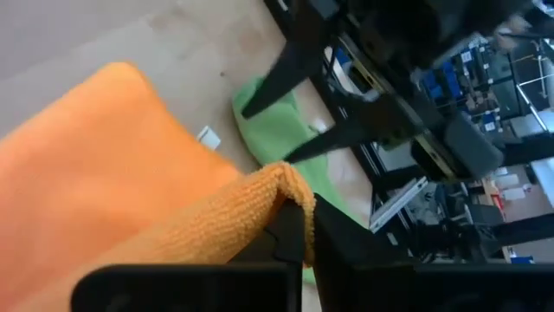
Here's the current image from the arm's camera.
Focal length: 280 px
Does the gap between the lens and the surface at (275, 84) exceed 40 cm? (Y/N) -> N
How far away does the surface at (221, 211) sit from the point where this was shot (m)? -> around 0.106 m
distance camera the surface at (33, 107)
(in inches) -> around 6.5 in
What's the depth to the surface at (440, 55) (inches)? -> around 6.1 in
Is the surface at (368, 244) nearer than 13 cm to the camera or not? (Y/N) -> Y
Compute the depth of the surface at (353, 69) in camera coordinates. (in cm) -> around 19.1 cm
